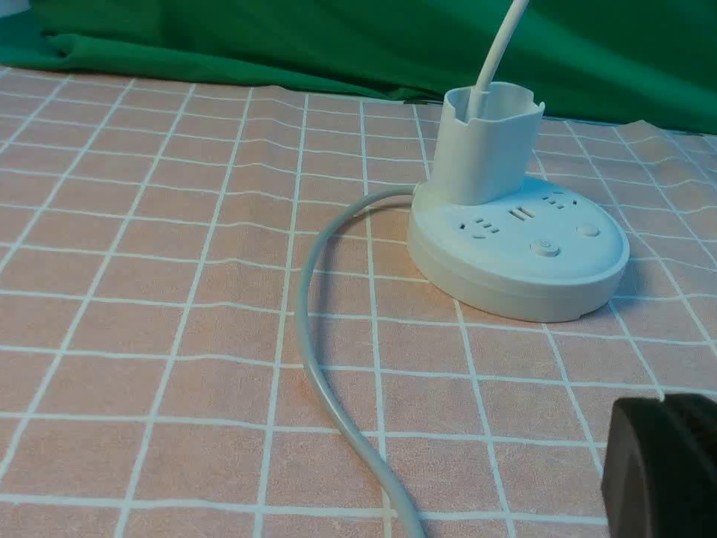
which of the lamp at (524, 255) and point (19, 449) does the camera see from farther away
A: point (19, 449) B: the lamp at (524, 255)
B
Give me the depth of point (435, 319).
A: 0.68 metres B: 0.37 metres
B
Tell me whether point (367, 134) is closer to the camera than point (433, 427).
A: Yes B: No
B
